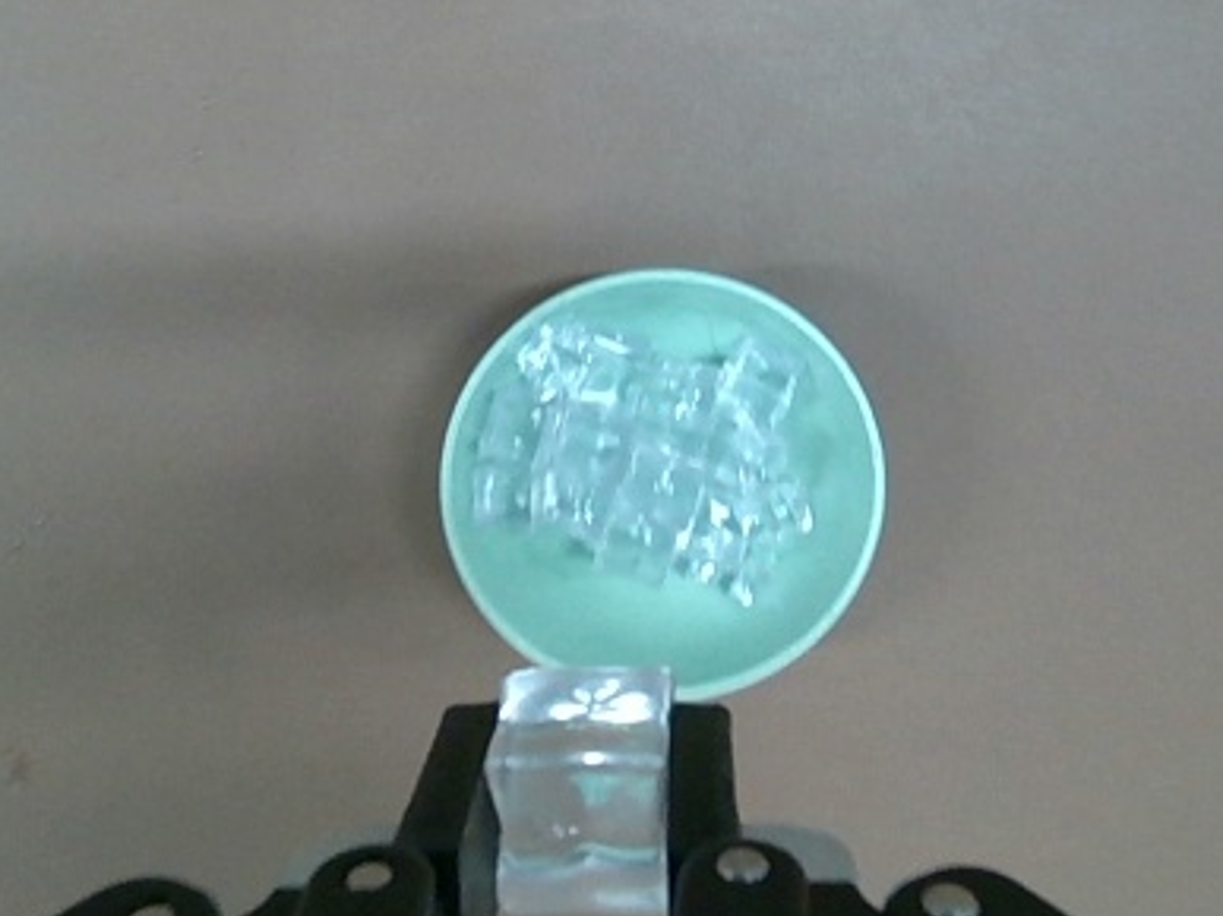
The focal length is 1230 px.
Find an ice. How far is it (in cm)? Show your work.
Position in the image: (583, 734)
Opposite edges: (579, 671), (579, 914)
Span in pixels = 914 - 671 = 243 px
Physical span ≈ 2.7 cm
Depth = focal length × physical span / span in pixels = 1230 × 2.7 / 243 = 13.7 cm
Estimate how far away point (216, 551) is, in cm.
42.9
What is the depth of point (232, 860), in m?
0.447
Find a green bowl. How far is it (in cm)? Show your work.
Position in the image: (541, 592)
Opposite edges: (449, 424), (878, 531)
Span in pixels = √((878 - 449)² + (531 - 424)²) = 442 px
Physical span ≈ 13.5 cm
Depth = focal length × physical span / span in pixels = 1230 × 13.5 / 442 = 37.6 cm
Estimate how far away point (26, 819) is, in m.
0.444
